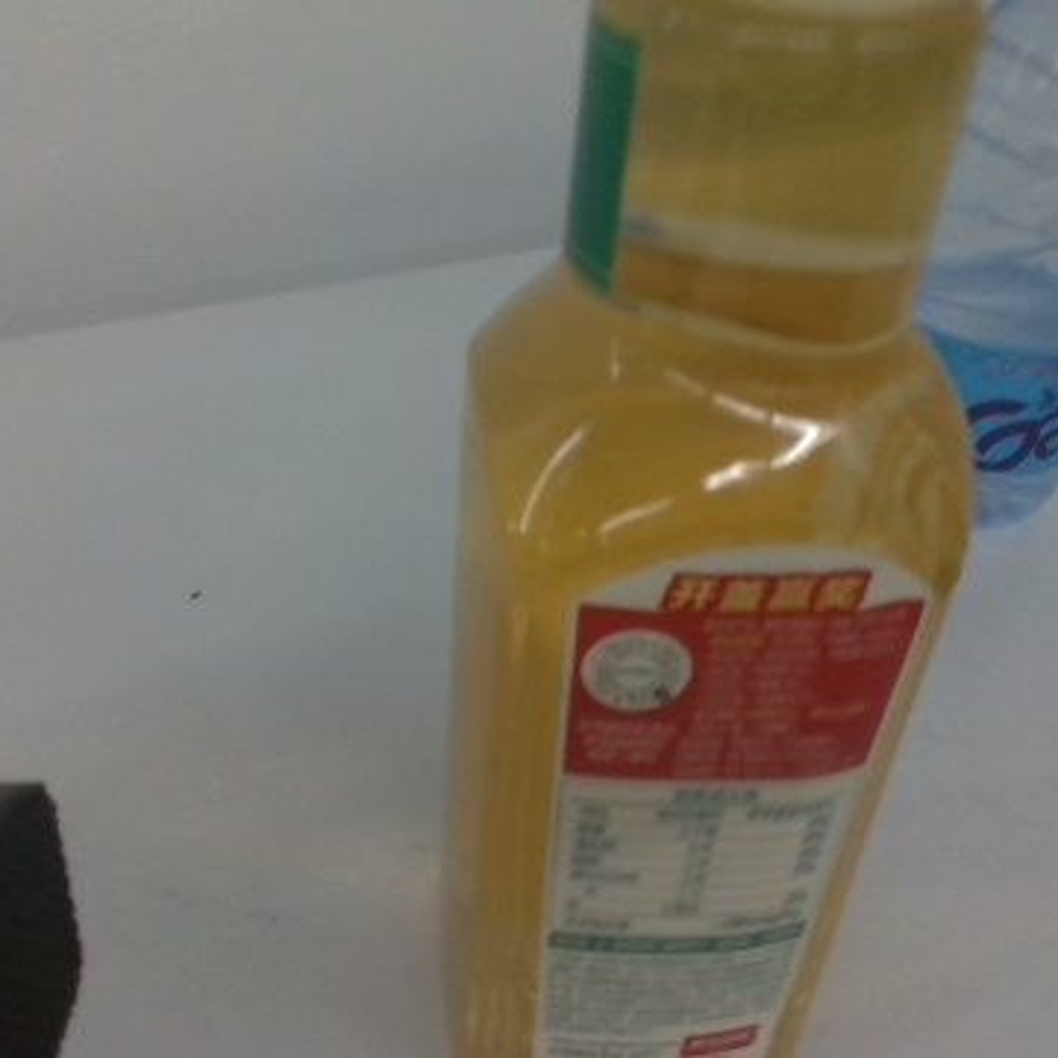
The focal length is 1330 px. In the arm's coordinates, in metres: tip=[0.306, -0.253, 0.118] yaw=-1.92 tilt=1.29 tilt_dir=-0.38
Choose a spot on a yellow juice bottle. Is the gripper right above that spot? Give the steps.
Yellow juice bottle: pixel (712, 615)
Spot straight below the gripper: below the image
Gap right in the image ≈ 0.016 m
Gap up in the image ≈ 0.038 m
Image right, in the arm's axes = (cos(yaw), sin(yaw)) = (cos(-1.92), sin(-1.92)) = (-0.342, -0.940)
Image up, in the arm's axes = (-sin(yaw), cos(yaw)) = (0.940, -0.342)
Move = gap right × image right + gap up × image up = 0.016 × (-0.342, -0.940) + 0.038 × (0.940, -0.342) = (0.030, -0.028) m
Goal = tip + move = (0.306, -0.253) + (0.030, -0.028) = (0.336, -0.281) m
Length of the move = √(0.030² + (-0.028)²) = 0.041 m
Lined up (within 0.02 m)? 0.041 ≥ 0.02, so no
